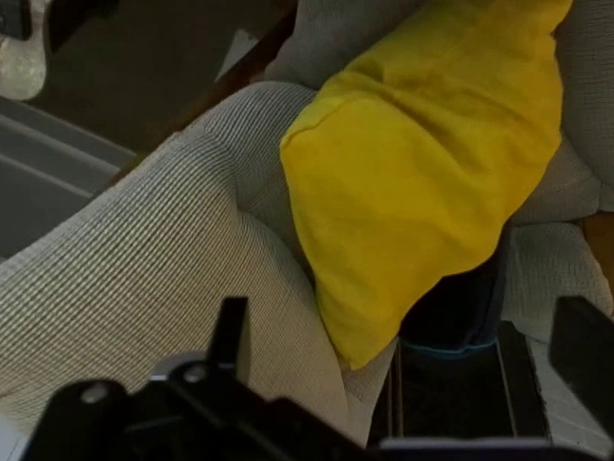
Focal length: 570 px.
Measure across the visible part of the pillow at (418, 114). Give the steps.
Physical span: about 21.3 cm
Opposite edges: (365, 52), (509, 218)
Apparent span = sqrt((509 - 365)^2 + (218 - 52)^2) = 220 px
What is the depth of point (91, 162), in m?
1.288
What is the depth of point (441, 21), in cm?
50.9
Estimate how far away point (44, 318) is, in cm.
45.7
